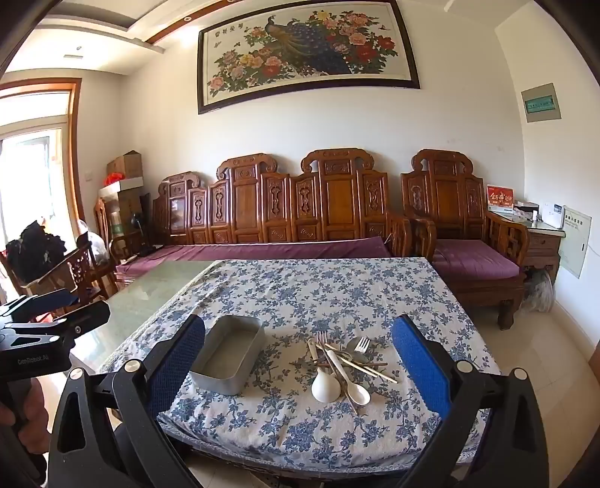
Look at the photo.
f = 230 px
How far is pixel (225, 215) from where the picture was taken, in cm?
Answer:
Maybe 178.2 cm.
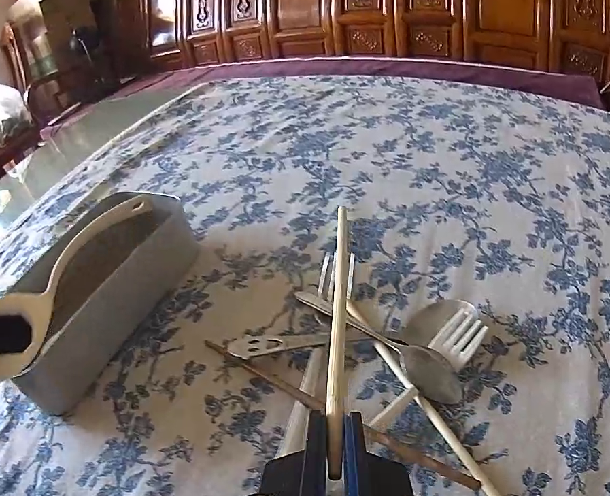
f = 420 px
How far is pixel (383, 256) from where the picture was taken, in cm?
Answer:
Maybe 33.4 cm.
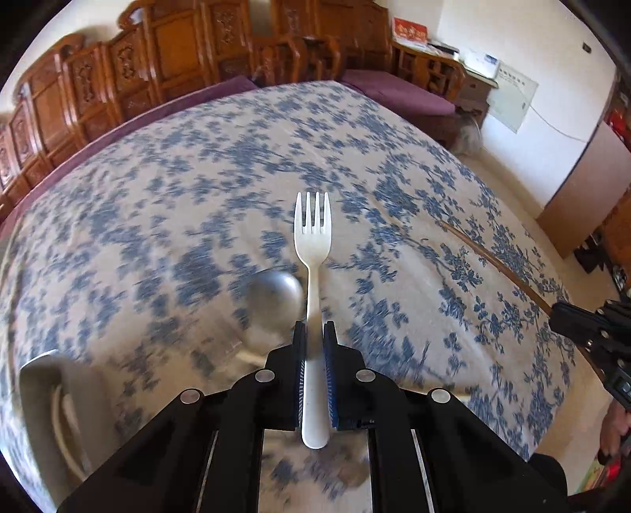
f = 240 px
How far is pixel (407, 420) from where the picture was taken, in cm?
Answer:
Maybe 5.7 cm.
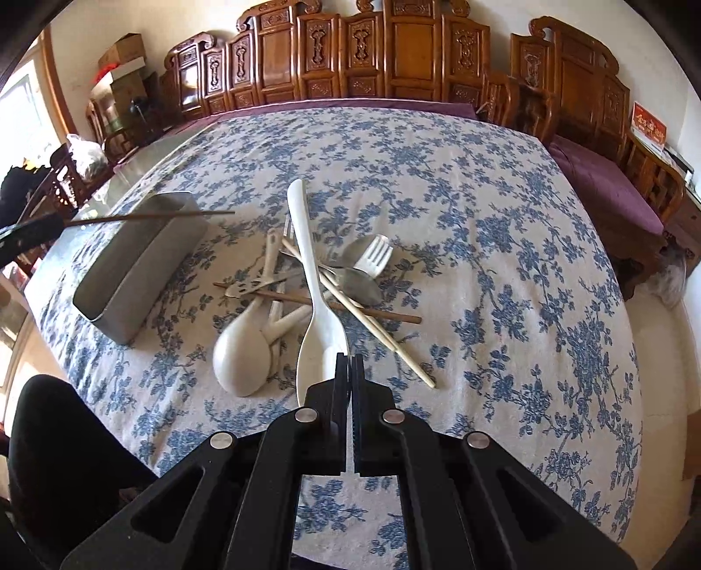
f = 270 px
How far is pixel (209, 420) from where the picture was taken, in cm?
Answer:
Maybe 18.2 cm.
